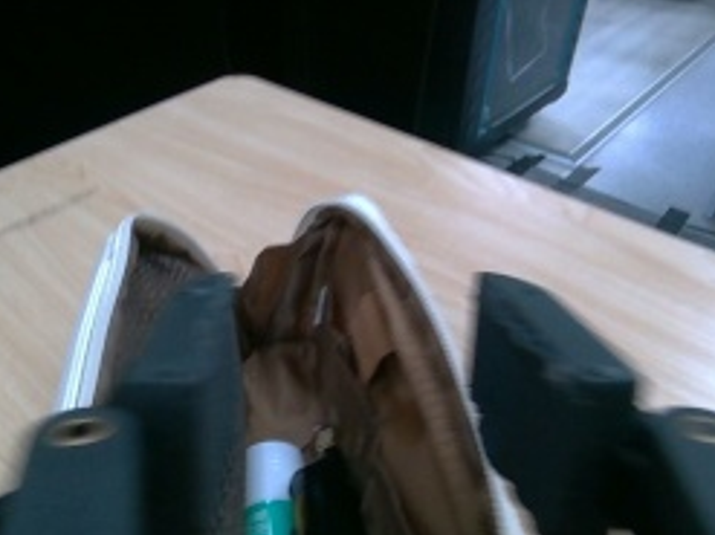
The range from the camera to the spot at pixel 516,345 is 84 mm.
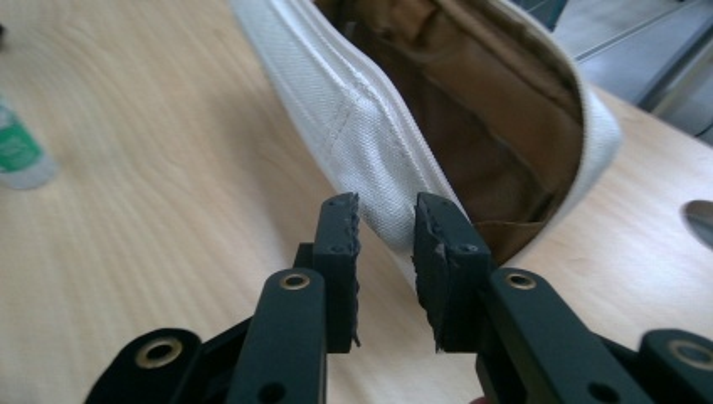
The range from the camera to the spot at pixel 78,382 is 150 mm.
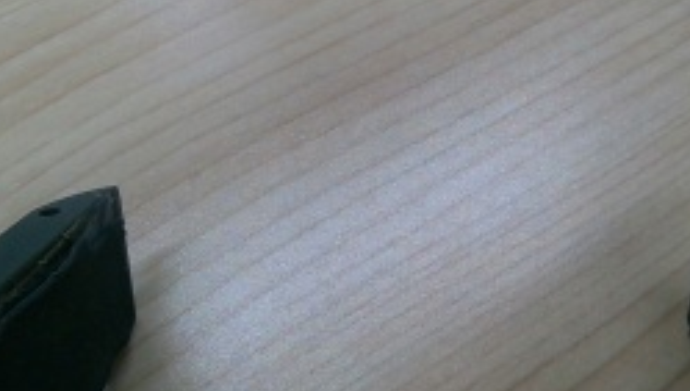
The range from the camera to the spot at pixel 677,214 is 104 mm.
